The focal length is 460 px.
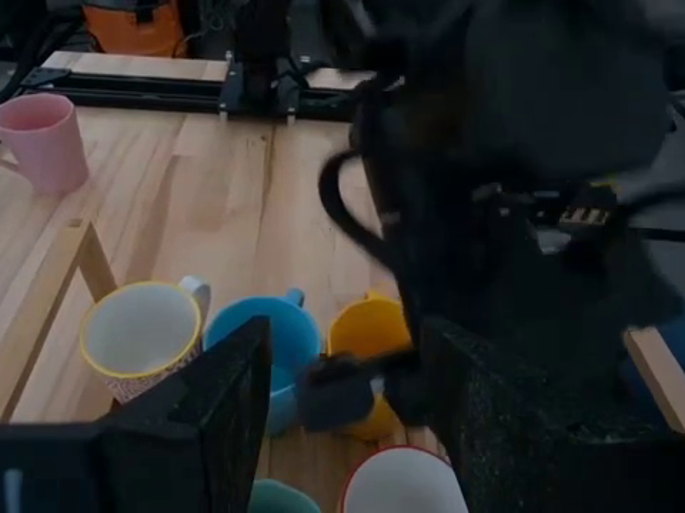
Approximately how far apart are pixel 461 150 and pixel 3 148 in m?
0.703

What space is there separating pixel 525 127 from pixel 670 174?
2847 mm

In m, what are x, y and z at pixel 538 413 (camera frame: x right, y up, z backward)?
(0.027, -0.022, -0.064)

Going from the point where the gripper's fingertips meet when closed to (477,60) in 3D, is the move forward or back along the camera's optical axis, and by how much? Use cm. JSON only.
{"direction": "forward", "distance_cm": 2.4}

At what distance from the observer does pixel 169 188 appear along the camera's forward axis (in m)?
0.601

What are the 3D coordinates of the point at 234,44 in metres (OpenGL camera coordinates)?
(-0.152, 0.298, -0.640)

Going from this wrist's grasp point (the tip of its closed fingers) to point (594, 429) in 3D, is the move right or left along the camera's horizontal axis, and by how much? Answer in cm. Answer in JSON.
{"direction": "right", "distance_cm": 2.9}

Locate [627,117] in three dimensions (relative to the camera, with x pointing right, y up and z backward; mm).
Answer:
(81, 40, -137)

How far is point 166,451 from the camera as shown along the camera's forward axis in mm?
47

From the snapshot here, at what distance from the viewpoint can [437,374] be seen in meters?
0.096

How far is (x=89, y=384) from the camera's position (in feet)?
1.318

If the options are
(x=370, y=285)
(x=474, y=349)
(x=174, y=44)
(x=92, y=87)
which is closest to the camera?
(x=474, y=349)

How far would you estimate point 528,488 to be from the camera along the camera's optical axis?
0.066 m

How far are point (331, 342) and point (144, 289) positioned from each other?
0.150 meters

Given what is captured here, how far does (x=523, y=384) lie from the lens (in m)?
0.073

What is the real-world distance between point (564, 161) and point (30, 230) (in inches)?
22.77

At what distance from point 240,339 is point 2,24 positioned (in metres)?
3.225

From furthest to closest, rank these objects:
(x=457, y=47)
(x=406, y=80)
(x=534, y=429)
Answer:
(x=406, y=80) > (x=457, y=47) > (x=534, y=429)

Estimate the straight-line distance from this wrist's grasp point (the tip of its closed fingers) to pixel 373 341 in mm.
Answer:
296

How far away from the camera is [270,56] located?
677 mm

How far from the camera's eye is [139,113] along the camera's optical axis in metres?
0.721

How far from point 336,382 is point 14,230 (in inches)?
20.02

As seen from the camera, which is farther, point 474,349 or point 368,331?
point 368,331

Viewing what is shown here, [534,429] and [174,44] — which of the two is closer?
[534,429]

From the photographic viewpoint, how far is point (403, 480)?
0.279m

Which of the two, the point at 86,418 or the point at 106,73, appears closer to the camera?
the point at 86,418

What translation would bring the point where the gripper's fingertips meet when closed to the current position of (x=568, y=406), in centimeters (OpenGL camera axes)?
(2.9, -0.1, 4.3)
